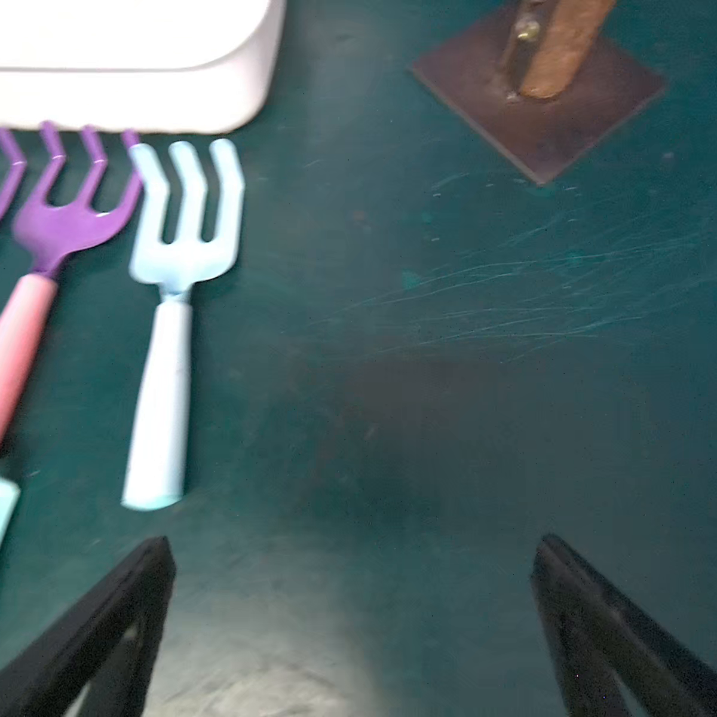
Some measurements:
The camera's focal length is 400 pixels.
required lateral move for the brown base plate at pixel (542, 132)	Right
fingertip-to-white storage box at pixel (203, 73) distance	268 mm
remaining stroke from the fingertips to the brown base plate	281 mm
